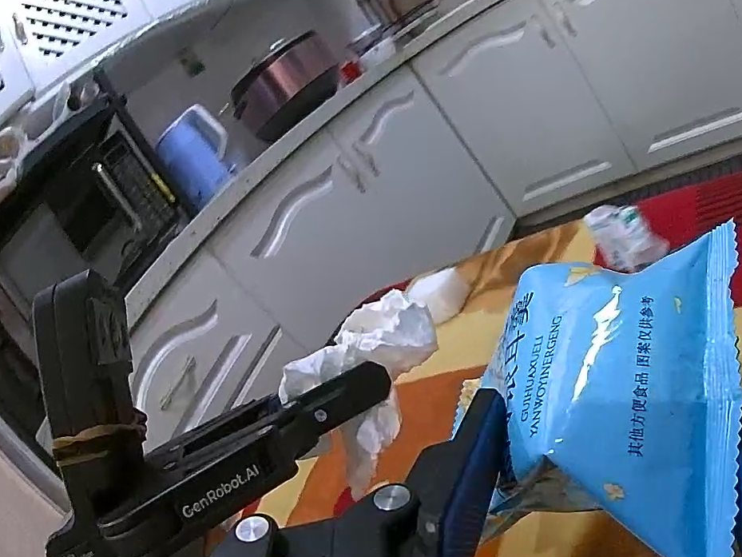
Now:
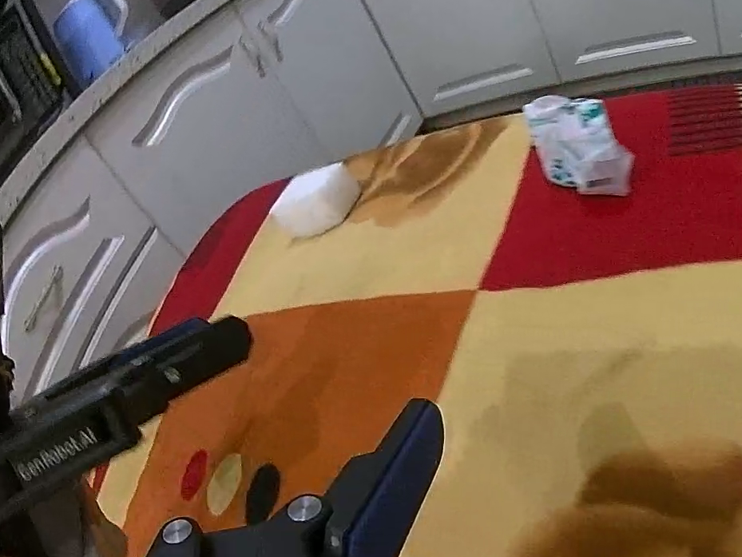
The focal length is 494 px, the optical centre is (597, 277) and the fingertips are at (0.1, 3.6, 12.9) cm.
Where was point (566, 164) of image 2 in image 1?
[620, 255]
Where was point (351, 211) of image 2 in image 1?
[464, 305]
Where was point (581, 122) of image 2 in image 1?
[623, 225]
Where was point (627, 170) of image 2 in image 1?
[663, 253]
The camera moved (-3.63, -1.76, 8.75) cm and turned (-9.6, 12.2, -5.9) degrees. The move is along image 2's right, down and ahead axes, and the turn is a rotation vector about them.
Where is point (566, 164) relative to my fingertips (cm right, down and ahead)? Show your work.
In image 1: (620, 255)
Lens distortion: small
Without the rotation = (620, 255) rotated by (9.6, -12.2, 5.9) degrees = (520, 167)
Disparity in x = 520 - 566 = -46 px
Pixels from centre = 520 - 597 = -77 px
Depth = (focal length * move right - pixels from centre * move ahead) / disparity = (494 * (-3.63) - (-77) * 8.75) / (-46) = (-1793.22 - (-673.75)) / (-46) = -1119.47 / (-46) = 24.3 cm
Right of the camera = (x - centre x) * depth / focal length = (566 - 597) * 24.3 / 494 = -1.5 cm
Down from the camera = (y - centre y) * depth / focal length = (164 - 277) * 24.3 / 494 = -5.6 cm
Offset = (right, down, depth) - fingertips = (-1.5, -5.6, 24.3) - (0.1, 3.6, 12.9) = (-1.6, -9.2, 11.4) cm
Would closing now pinch that exact spot? no
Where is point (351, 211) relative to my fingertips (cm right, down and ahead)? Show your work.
In image 1: (464, 305)
Lens distortion: too large to triangulate
Estimated depth ≈ 30.9 cm
Right of the camera ≈ -17.0 cm
Down from the camera ≈ -4.6 cm
Offset = (right, down, depth) - fingertips = (-17.0, -4.6, 30.9) - (0.1, 3.6, 12.9) = (-17.1, -8.2, 18.0) cm
Would closing now pinch that exact spot? no
